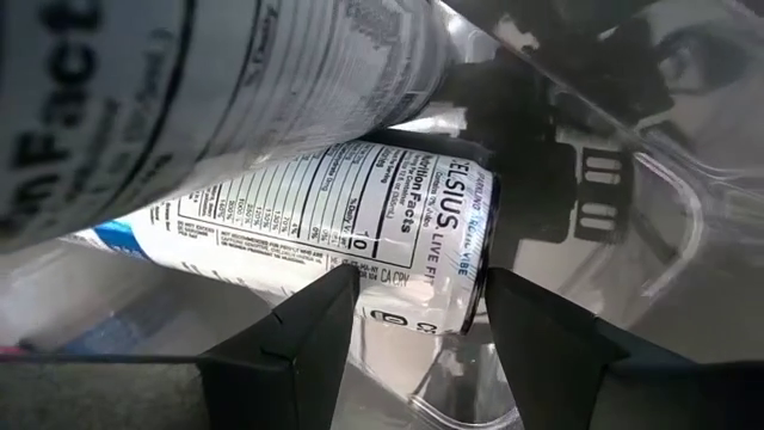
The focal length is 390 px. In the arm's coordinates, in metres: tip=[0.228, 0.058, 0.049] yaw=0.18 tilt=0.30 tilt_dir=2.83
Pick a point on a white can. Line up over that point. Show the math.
White can: pixel (359, 227)
Spot straight below the gripper: (421, 286)
Gap right in the image ≈ -0.016 m
Gap up in the image ≈ 0.017 m
Image right, in the arm's axes = (cos(yaw), sin(yaw)) = (cos(0.18), sin(0.18)) = (0.984, 0.179)
Image up, in the arm's axes = (-sin(yaw), cos(yaw)) = (-0.179, 0.984)
Move = gap right × image right + gap up × image up = -0.016 × (0.984, 0.179) + 0.017 × (-0.179, 0.984) = (-0.019, 0.014) m
Goal = tip + move = (0.228, 0.058) + (-0.019, 0.014) = (0.209, 0.072) m
Distance to move = √((-0.019)² + 0.014²) = 0.024 m
Lined up already (within 0.02 m)? 0.024 ≥ 0.02, so no
